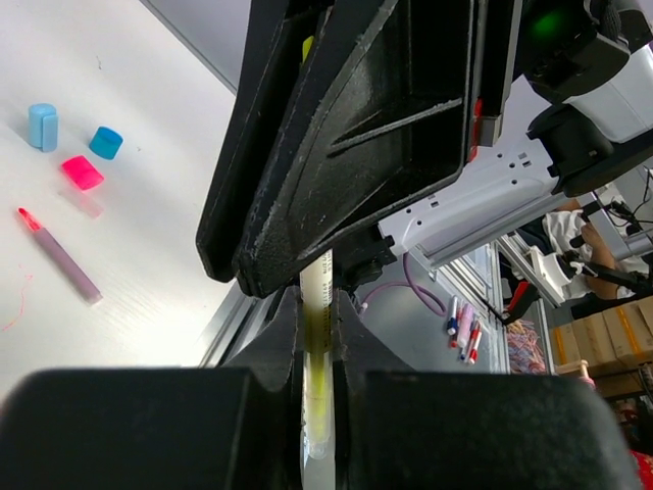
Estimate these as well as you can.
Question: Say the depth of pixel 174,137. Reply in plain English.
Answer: 20.6 inches.

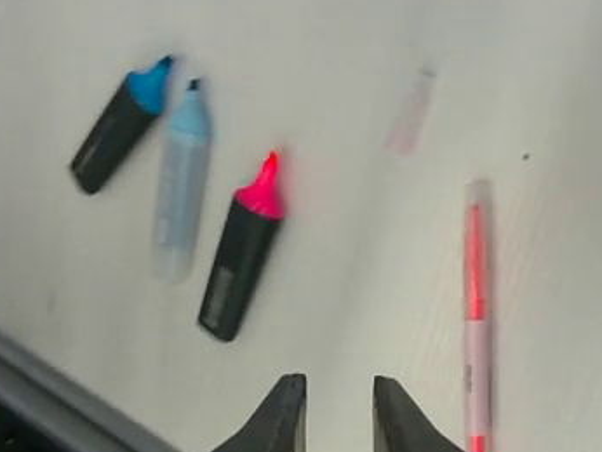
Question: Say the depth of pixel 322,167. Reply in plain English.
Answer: 12.3 inches.

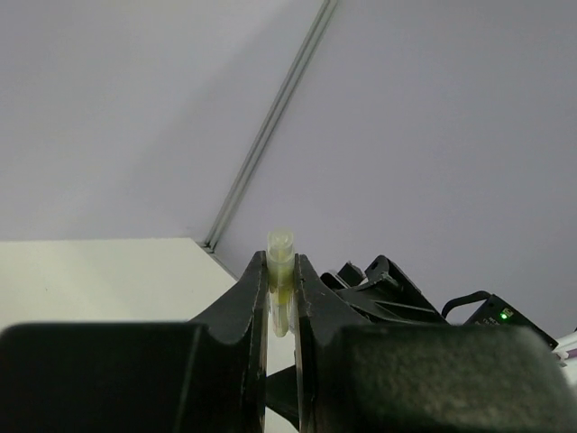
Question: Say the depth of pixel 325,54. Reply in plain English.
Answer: 36.1 inches.

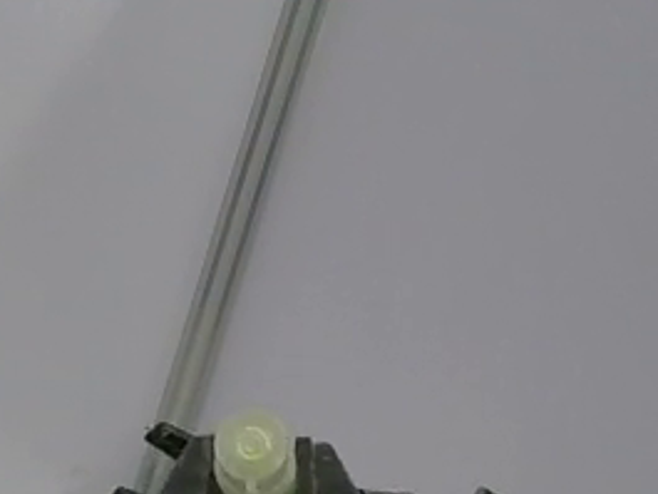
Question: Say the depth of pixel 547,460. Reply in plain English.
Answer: 32.3 inches.

